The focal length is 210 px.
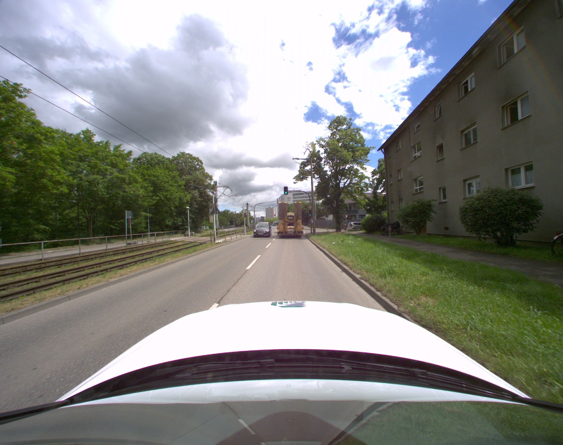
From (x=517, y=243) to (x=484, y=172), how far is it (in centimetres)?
368

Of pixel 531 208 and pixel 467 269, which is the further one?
pixel 531 208

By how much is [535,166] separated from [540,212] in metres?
1.74

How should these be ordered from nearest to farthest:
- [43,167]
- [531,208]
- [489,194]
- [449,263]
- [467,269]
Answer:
[467,269], [449,263], [531,208], [489,194], [43,167]

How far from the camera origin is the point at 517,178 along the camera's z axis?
9093 mm

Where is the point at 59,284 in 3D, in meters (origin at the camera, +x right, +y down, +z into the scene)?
(-6.54, 1.80, 6.10)

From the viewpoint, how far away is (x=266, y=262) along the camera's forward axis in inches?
328

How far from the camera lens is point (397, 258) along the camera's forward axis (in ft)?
21.6

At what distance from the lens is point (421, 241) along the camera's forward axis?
38.8 feet

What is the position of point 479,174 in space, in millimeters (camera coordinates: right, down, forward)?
(9946, -2391, 10827)

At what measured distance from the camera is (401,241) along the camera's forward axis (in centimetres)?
1217

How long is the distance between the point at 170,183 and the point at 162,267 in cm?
3165

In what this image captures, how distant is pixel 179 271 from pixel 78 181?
2080 cm

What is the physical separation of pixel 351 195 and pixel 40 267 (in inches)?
1048

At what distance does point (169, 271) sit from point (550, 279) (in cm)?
964

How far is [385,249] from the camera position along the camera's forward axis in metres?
8.32

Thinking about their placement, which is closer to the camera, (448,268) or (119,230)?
(448,268)

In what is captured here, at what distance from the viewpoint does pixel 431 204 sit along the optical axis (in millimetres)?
13643

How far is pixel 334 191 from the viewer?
26463 millimetres

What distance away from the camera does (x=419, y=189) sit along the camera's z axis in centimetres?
1703

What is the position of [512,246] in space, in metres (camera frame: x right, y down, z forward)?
(8.80, 0.97, 8.16)

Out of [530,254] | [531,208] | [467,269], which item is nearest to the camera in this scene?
[467,269]

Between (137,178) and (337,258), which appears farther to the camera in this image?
(137,178)
